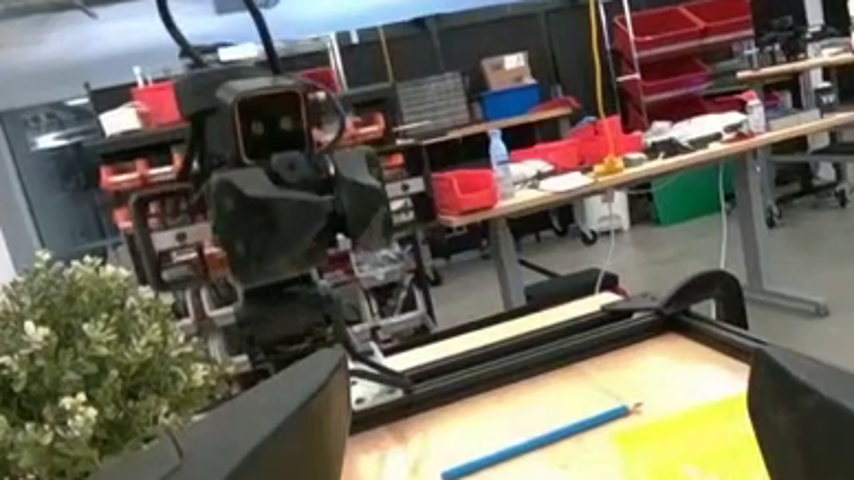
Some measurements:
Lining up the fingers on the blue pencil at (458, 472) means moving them 27mm to the left and 286mm down.
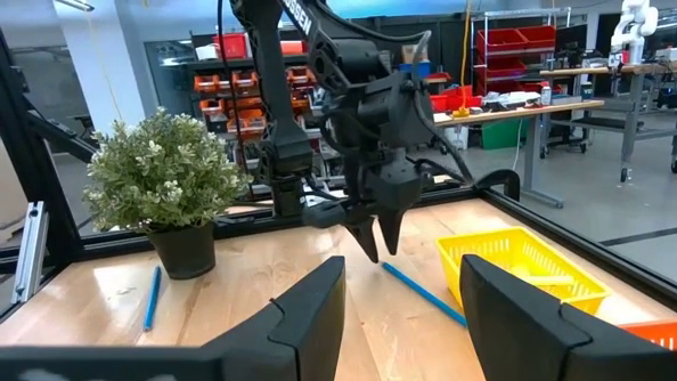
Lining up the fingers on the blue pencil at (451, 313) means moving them 79mm to the right and 186mm down.
